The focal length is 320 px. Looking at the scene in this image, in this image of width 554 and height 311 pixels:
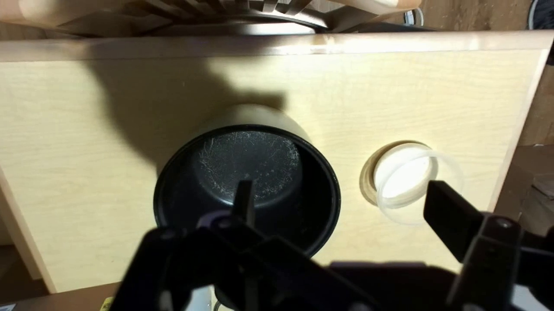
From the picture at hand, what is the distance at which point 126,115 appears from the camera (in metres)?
0.501

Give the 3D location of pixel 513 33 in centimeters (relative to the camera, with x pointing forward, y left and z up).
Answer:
(49.0, -36.1, 18.8)

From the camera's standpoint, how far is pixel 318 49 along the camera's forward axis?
1.563 ft

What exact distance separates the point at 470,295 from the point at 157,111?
1.633 feet

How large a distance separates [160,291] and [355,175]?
0.522 m

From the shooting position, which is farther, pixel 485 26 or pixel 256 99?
pixel 485 26

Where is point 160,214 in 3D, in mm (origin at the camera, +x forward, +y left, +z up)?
(410, 153, -76)

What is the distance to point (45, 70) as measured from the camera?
461 mm

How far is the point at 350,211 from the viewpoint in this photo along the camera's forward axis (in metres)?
0.619

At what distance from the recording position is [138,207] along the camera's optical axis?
1.908ft

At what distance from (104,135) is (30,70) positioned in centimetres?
13.1

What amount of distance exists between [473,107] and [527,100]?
9.8cm

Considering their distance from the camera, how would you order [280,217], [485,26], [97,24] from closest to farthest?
1. [97,24]
2. [280,217]
3. [485,26]

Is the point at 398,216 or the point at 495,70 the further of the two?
the point at 398,216

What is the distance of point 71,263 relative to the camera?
0.630 meters

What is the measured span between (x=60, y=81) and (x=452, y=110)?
624mm

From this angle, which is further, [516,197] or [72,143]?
[516,197]

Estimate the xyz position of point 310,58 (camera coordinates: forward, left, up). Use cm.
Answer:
(48.1, -4.9, 14.8)

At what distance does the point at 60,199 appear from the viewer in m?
0.562

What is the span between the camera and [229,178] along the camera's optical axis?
55.9 cm

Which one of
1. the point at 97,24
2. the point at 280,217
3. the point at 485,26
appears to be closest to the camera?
the point at 97,24

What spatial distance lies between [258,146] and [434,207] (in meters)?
0.405

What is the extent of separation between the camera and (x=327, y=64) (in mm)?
487
